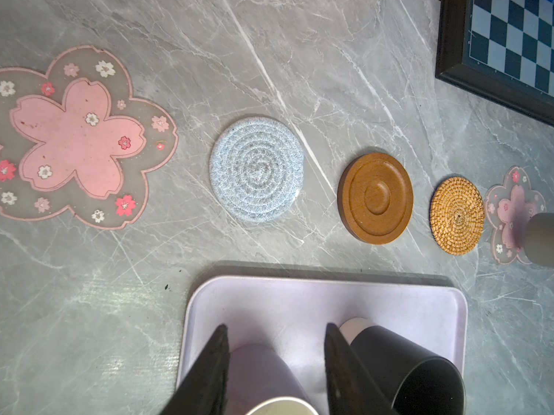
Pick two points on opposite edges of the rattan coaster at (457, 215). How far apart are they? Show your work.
Physical span ≈ 10.9 cm
Opposite edges: (457, 176), (457, 255)
Apparent span = 255 - 176 = 79 px
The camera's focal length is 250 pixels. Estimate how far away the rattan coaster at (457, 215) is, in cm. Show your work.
Depth = focal length * physical span / apparent span = 250 * 10.9 / 79 = 34.5 cm
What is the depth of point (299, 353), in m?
0.283
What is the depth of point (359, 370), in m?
0.070
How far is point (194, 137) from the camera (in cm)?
25.5
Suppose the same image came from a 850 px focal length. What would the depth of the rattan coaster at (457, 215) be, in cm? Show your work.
Depth = focal length * physical span / apparent span = 850 * 10.9 / 79 = 117.3 cm
